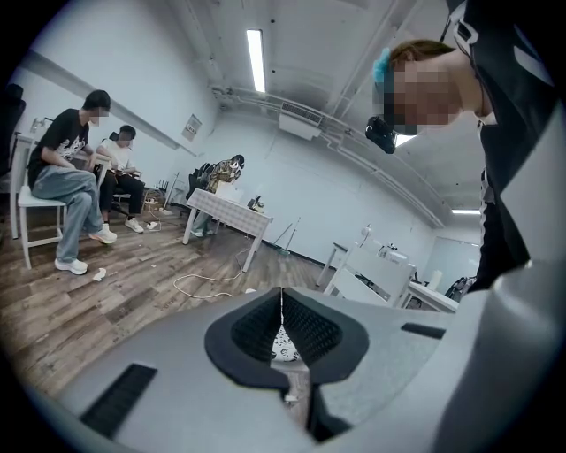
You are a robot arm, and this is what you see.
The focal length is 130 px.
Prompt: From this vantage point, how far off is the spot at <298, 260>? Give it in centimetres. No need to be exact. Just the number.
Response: 307

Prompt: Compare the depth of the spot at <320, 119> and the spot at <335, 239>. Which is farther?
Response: spot at <335, 239>

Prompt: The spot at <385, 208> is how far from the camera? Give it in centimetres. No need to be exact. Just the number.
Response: 337

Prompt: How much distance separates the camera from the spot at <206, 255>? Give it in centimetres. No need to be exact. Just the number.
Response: 157

